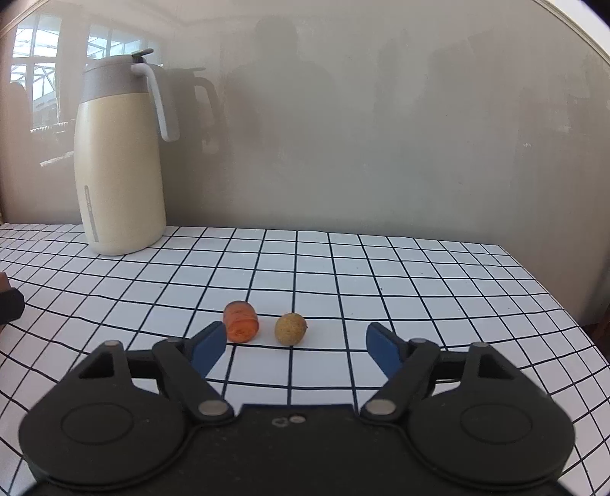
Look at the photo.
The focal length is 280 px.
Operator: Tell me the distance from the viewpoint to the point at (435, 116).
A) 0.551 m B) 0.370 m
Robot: B
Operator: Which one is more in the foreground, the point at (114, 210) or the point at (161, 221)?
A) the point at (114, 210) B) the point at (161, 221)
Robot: A
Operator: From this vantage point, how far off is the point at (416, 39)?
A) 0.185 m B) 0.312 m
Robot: B
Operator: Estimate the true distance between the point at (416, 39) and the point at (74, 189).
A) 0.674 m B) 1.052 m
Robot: A
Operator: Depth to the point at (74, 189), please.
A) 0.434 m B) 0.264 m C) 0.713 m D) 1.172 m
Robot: A
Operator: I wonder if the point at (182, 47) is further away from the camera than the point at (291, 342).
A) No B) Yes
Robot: B
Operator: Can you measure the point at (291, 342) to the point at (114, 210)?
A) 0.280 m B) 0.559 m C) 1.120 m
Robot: A
